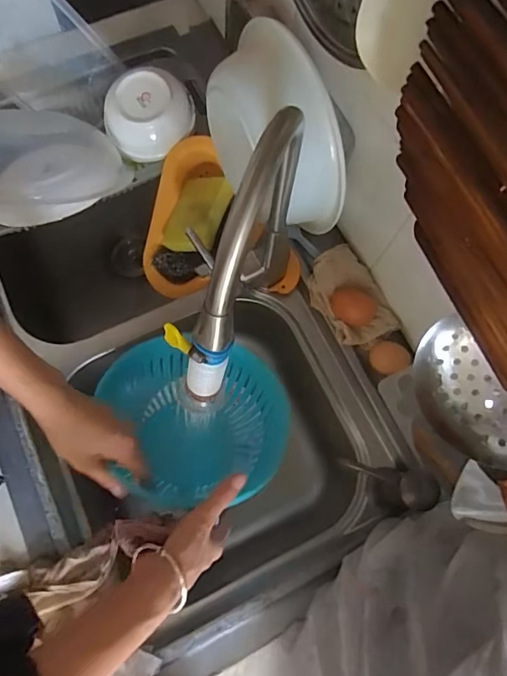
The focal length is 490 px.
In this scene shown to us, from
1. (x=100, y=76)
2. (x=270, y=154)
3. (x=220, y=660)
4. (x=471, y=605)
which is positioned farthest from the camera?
(x=100, y=76)

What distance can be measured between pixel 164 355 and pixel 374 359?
271 mm

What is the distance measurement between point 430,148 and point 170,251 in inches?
18.82

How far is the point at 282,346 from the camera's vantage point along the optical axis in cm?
83.9

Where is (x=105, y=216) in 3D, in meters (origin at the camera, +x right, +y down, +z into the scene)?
(-0.306, -0.256, 0.981)

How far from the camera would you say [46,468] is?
585 mm

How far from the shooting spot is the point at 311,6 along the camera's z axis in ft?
1.646

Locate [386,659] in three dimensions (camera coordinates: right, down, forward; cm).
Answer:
(8.9, 21.6, 35.0)

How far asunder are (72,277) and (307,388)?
0.481 m

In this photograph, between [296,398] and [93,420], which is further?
[296,398]

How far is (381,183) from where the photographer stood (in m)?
0.583

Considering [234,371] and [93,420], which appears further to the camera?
[234,371]

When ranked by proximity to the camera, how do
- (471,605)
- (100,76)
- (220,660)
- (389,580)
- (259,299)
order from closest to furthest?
(471,605) → (389,580) → (220,660) → (259,299) → (100,76)

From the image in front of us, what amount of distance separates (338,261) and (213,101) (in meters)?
0.256

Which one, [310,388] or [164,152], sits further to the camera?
[310,388]

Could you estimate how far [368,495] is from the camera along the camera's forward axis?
61.6cm

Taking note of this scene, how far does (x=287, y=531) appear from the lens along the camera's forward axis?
742mm

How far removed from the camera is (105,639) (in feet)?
1.225

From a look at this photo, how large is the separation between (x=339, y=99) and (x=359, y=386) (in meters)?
0.342

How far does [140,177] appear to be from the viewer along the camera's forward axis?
0.718m

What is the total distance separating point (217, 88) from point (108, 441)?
0.398 meters

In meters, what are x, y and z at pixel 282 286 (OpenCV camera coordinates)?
(0.038, -0.074, 0.669)

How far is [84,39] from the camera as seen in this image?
2.436ft
